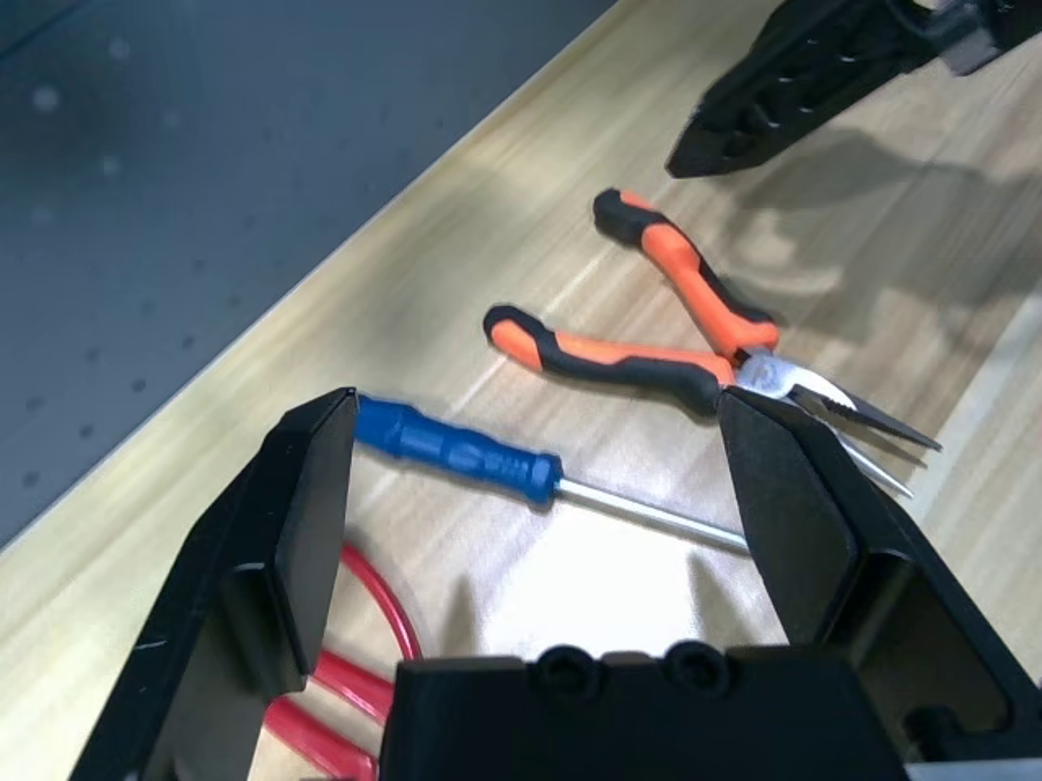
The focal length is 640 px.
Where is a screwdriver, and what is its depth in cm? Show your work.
Pixel: (396, 430)
Edges: (543, 504), (558, 458)
Apparent size = sqrt((558 - 543)^2 + (504 - 458)^2) = 48 px
Real size: about 1.7 cm
Distance from the camera = focal length * real size / apparent size = 640 * 1.7 / 48 = 22.7 cm
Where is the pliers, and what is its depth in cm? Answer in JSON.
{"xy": [739, 332], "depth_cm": 24.4}
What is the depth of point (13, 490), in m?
0.224
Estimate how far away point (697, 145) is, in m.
0.239
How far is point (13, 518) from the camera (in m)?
0.231
